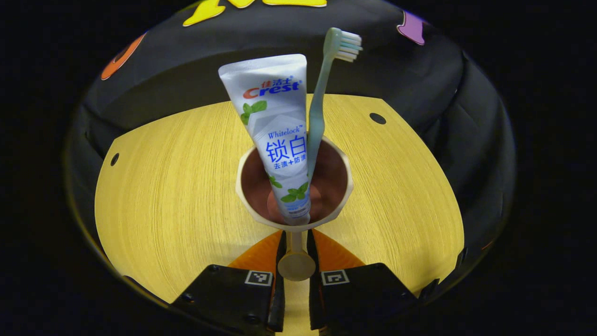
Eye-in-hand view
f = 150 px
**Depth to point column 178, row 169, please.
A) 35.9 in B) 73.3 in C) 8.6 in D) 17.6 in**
C)

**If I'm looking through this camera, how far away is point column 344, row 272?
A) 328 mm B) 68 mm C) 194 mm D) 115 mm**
B)

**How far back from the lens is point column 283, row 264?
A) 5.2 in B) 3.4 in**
B)

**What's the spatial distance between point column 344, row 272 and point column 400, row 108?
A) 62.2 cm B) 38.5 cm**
A)

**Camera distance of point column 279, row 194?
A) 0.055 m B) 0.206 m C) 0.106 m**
C)

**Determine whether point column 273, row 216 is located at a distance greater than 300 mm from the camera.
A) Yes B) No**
B)

